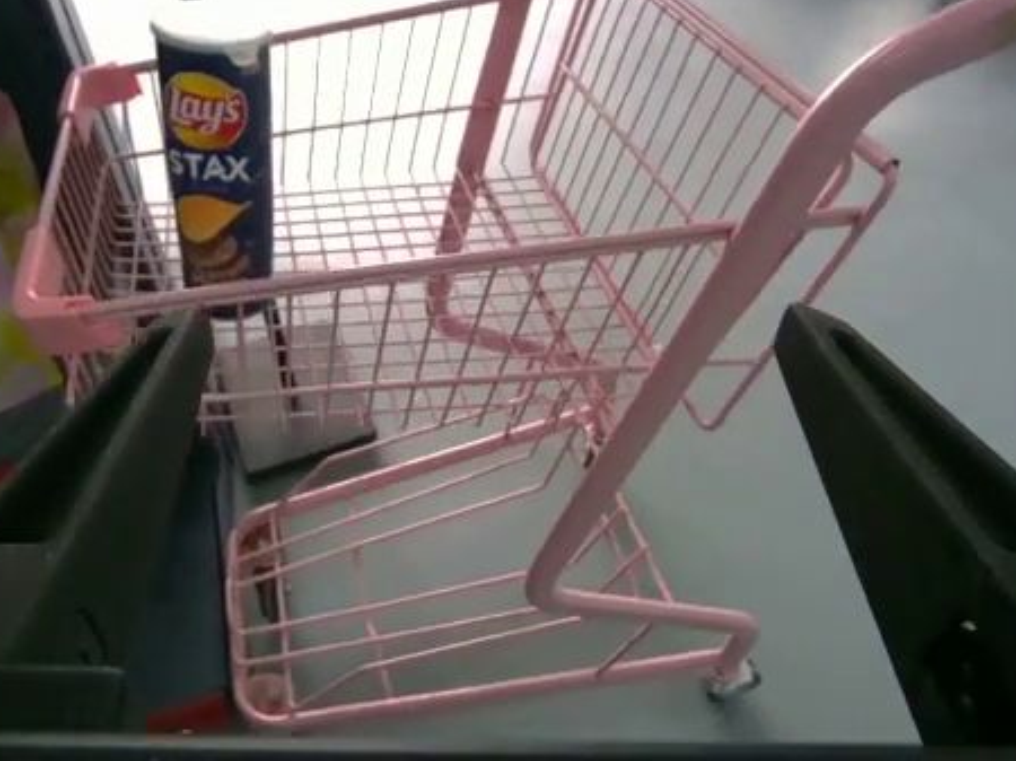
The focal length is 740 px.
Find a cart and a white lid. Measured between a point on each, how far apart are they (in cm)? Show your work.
Cart: pixel (798, 152), depth: about 34.7 cm
White lid: pixel (215, 25), depth: about 41.6 cm
Gap across the image: about 30.8 cm
Depth gap = 41.6 - 34.7 = 6.9 cm
Total distance = sqrt(gap across the image^2 + depth gap^2) = sqrt(30.8^2 + 6.9^2) = 31.6 cm
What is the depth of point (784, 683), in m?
0.989
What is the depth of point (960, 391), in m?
1.386
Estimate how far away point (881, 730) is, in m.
0.950
